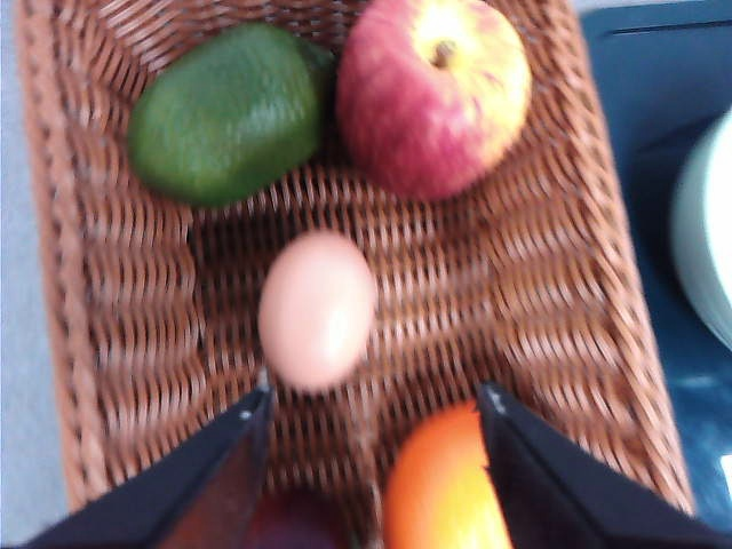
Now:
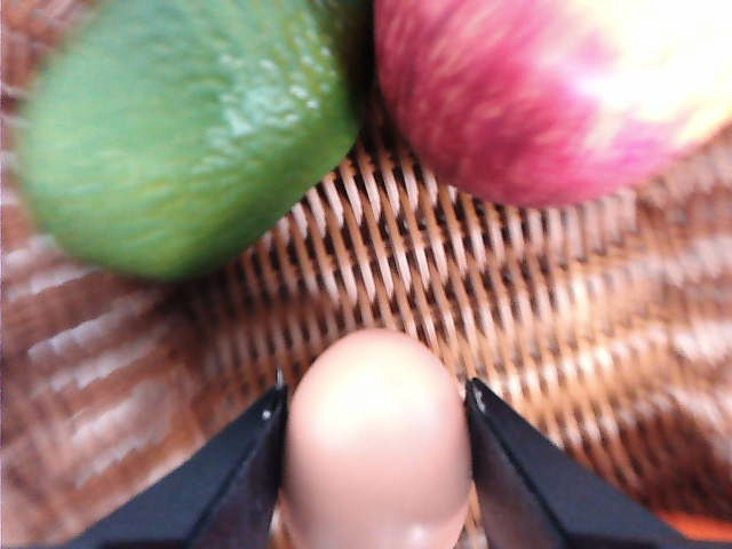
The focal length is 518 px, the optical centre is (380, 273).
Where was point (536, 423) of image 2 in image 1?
[411, 356]
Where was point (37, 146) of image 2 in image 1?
[155, 105]
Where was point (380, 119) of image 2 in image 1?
[333, 149]
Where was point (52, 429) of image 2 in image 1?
[108, 273]
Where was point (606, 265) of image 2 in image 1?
[458, 254]
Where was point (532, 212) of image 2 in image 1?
[417, 216]
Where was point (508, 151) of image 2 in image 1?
[395, 143]
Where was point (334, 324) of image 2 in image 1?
hidden
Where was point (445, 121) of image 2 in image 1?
[367, 127]
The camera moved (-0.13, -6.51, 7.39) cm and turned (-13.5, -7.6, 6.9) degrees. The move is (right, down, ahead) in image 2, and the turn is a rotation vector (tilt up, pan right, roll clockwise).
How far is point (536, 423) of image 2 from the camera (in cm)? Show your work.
In image 1: (411, 356)
Lens distortion: small
Corrected for the turn = (411, 356) rotated by (13.5, 7.6, -6.9) degrees = (483, 225)
Shift in y = 225 - 423 = -198 px
Pixels from centre = 225 - 273 = -48 px
Depth = (focal length × move down - pixels from centre × move ahead) / shift = (518 × (-6.51) - (-48) × 7.39) / (-198) = (-3372.18 - (-354.72)) / (-198) = -3017.46 / (-198) = 15.2 cm
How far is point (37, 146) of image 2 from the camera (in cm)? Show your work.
In image 1: (155, 105)
Lens distortion: small
Corrected for the turn = (155, 105) rotated by (13.5, 7.6, -6.9) degrees = (188, -3)
Shift in x = 188 - 37 = 151 px
Pixels from centre = 188 - 380 = -192 px
Depth = (focal length × move right - pixels from centre × move ahead) / shift = (518 × (-0.13) - (-192) × 7.39) / 151 = (-67.34 - (-1418.88)) / 151 = 1351.54 / 151 = 9.0 cm
